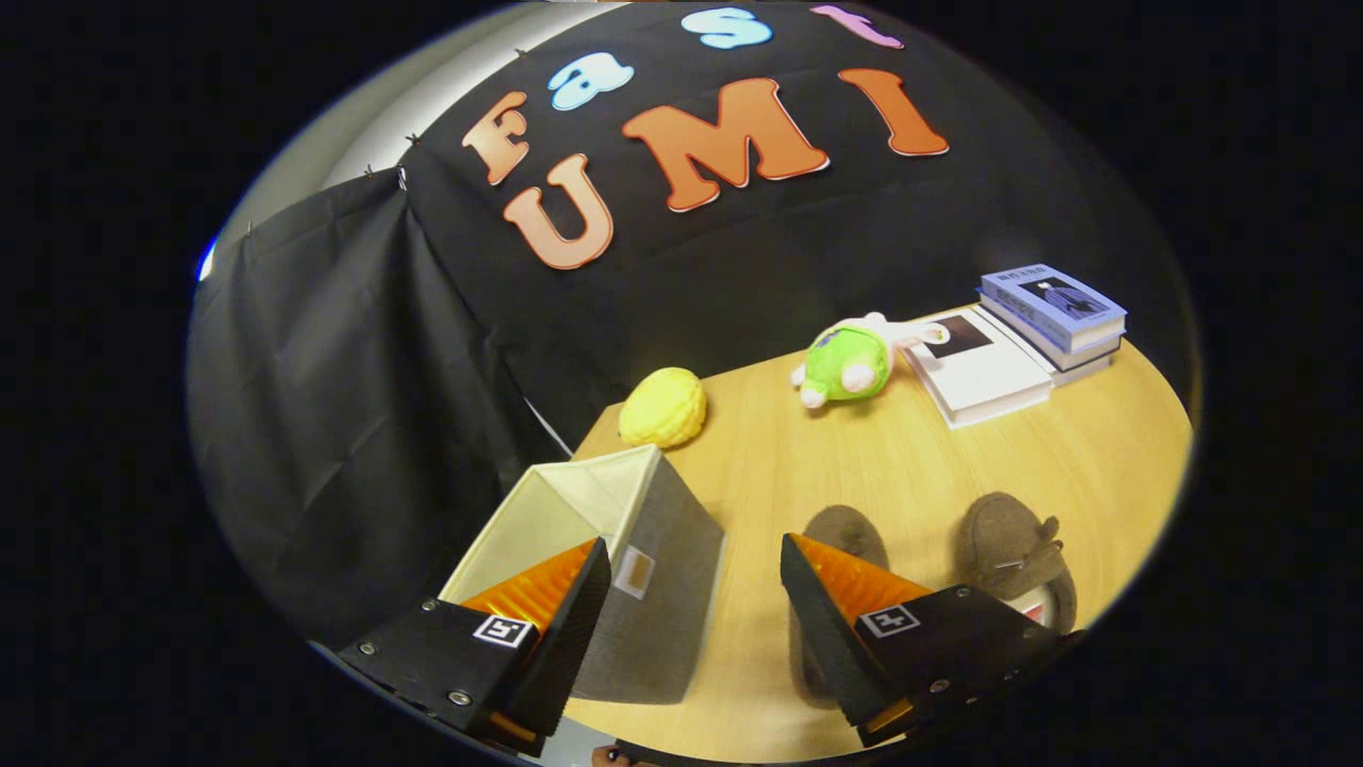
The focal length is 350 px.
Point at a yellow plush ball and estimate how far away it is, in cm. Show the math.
Pixel: (663, 408)
Endpoints: (623, 403), (706, 411)
Apparent size = sqrt((706 - 623)**2 + (411 - 403)**2) = 83 px
True size ~ 13.6 cm
Distance = focal length * true size / apparent size = 350 * 13.6 / 83 = 57.3 cm
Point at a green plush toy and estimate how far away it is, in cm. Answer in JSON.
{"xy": [847, 362], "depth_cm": 39.7}
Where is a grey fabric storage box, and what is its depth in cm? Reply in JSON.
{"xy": [649, 581], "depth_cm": 22.0}
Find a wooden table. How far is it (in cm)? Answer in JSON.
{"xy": [905, 469], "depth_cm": 32.4}
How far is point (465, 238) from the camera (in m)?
0.773
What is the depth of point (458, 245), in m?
0.790
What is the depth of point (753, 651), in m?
0.233
